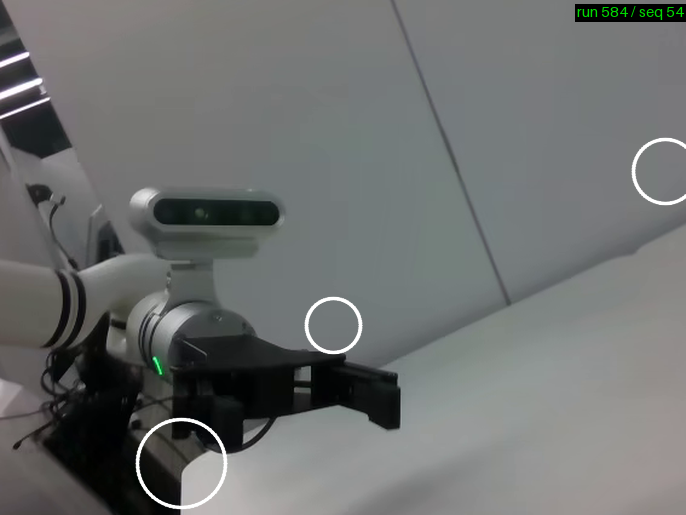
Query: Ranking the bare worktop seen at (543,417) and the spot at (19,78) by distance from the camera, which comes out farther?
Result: the spot at (19,78)
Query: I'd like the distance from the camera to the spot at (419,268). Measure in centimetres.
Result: ~91.3 centimetres
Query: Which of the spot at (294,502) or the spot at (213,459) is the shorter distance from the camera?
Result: the spot at (294,502)
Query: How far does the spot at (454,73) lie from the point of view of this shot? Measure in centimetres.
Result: ~88.1 centimetres
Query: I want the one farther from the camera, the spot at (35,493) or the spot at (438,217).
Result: the spot at (35,493)
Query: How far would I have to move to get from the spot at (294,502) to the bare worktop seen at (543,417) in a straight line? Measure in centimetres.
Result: ~22.2 centimetres
